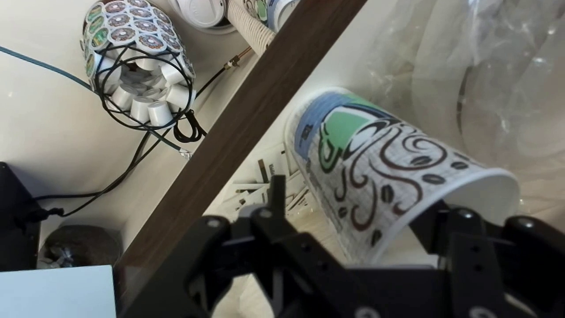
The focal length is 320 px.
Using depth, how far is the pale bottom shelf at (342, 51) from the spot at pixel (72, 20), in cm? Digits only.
71.3
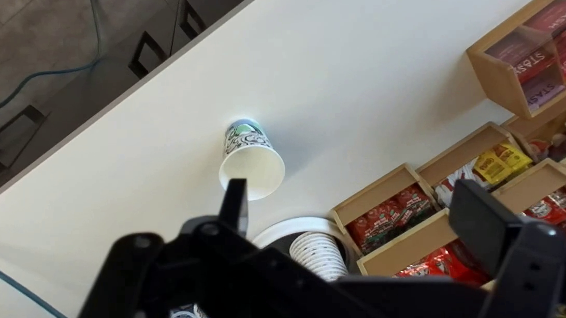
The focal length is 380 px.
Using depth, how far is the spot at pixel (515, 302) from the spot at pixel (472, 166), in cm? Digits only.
64.3
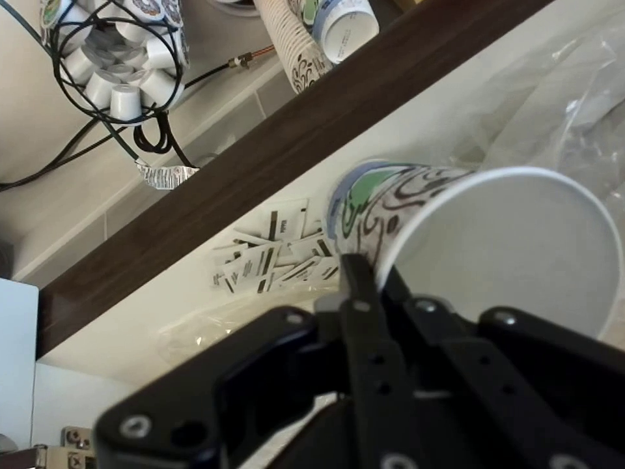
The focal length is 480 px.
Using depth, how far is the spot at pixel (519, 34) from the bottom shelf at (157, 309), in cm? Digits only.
25.5
